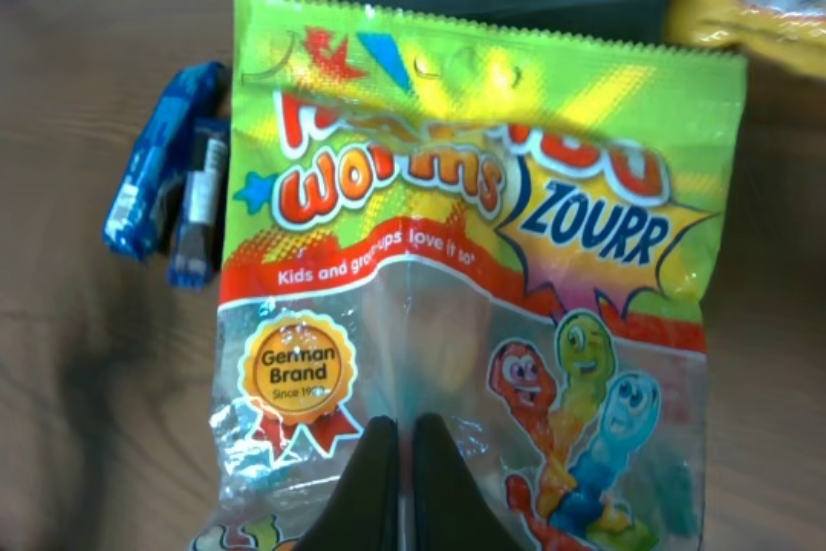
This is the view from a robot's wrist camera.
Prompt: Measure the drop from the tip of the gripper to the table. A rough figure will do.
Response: 19 cm.

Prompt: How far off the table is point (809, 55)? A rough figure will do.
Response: 2 cm.

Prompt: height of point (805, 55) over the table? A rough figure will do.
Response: 2 cm.

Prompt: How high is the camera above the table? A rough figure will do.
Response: 29 cm.

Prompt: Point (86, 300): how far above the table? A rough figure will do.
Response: 0 cm.

